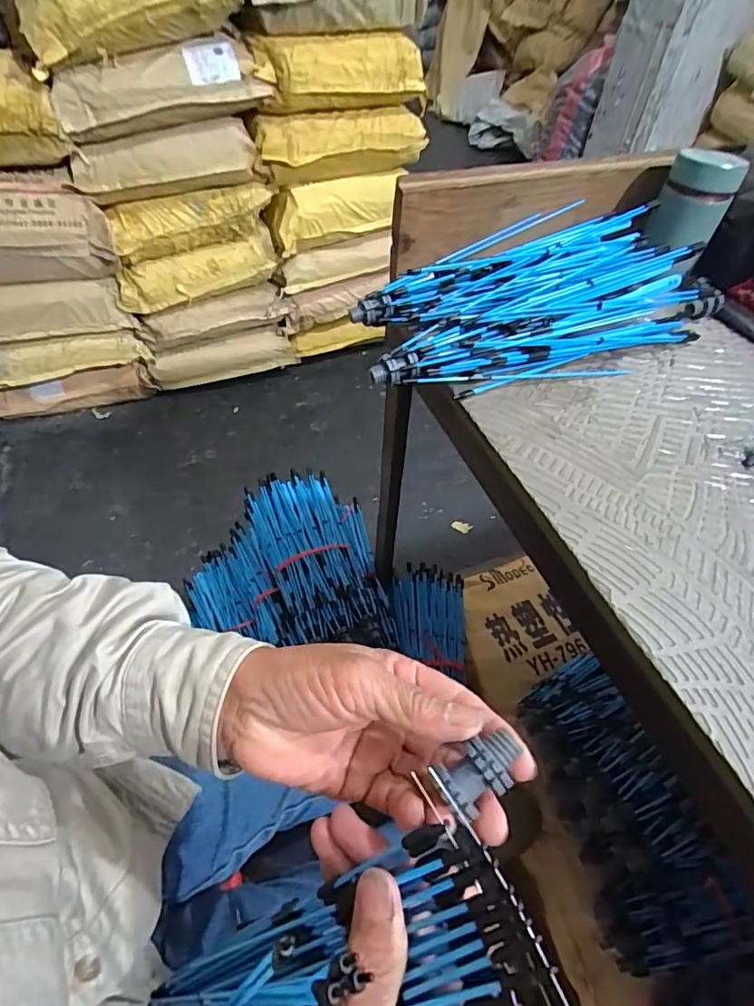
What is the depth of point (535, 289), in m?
0.432
